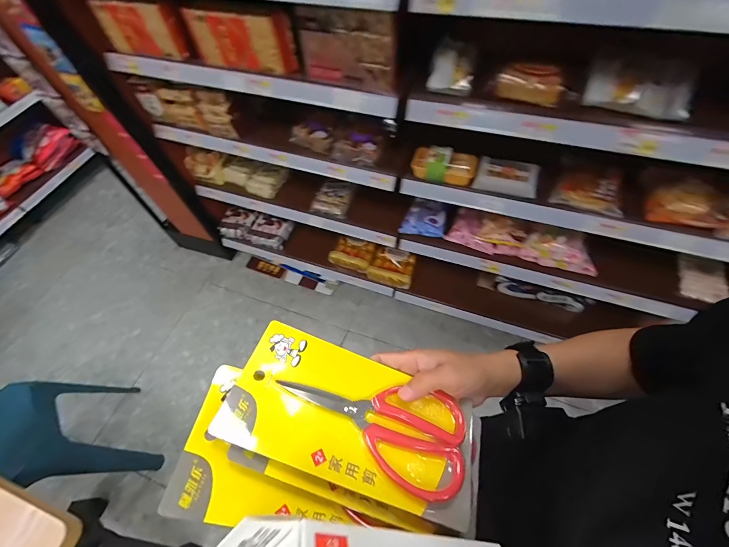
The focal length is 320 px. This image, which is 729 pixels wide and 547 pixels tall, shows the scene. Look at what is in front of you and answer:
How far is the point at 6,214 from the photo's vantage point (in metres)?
1.750

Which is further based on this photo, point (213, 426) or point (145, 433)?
point (145, 433)

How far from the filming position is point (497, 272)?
1.068 metres

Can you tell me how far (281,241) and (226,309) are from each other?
0.433 meters

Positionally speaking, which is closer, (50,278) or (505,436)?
(505,436)

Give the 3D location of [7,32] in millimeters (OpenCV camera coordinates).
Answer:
(-947, -638, 845)

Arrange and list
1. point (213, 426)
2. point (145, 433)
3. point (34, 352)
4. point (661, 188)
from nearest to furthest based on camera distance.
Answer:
1. point (213, 426)
2. point (661, 188)
3. point (145, 433)
4. point (34, 352)

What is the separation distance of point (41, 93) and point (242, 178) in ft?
2.043

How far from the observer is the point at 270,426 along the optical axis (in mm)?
254

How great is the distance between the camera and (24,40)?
858 mm

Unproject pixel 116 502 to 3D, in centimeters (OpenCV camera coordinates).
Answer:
(-94.0, 86.5, 120.7)

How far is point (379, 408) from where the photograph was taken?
282mm

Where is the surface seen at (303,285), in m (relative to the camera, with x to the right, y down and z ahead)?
(-0.309, 0.059, 1.606)

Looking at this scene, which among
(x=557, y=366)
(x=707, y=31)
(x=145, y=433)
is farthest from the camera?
(x=145, y=433)

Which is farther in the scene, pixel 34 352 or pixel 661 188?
pixel 34 352

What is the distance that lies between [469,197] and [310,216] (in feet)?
1.979

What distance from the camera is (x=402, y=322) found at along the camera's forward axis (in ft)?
4.769

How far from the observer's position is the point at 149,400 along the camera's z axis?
1353 mm

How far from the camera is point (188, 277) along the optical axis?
1.696m

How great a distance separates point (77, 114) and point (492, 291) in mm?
1598

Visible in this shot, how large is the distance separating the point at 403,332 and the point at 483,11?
1.146m

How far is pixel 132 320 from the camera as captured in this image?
156.5 cm

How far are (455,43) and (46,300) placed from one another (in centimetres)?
211.7
